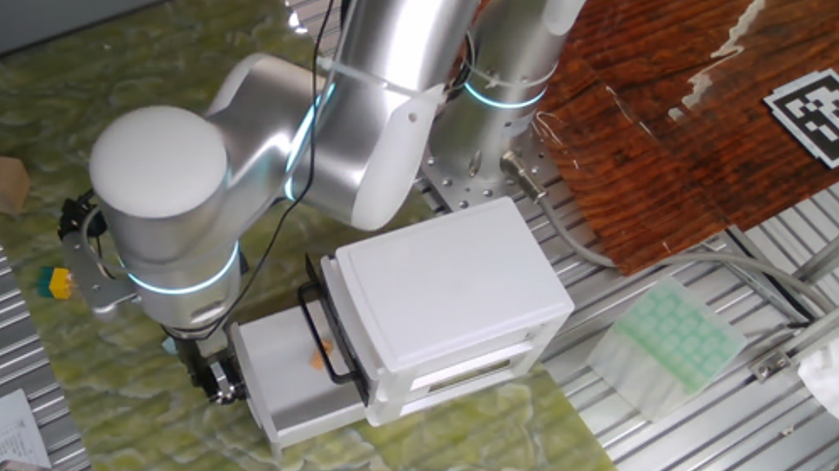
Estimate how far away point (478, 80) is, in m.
1.07
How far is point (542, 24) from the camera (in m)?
0.95
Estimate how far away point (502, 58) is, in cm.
101.3
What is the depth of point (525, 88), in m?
1.05
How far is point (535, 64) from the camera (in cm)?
101.4
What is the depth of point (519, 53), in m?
1.00
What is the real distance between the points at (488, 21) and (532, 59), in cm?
7.6
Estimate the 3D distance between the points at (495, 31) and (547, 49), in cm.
7.1
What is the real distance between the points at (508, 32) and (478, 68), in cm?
8.0
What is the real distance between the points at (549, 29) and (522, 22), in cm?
3.4
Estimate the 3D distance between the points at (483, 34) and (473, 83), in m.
0.08
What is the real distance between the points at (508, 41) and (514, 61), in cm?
3.1
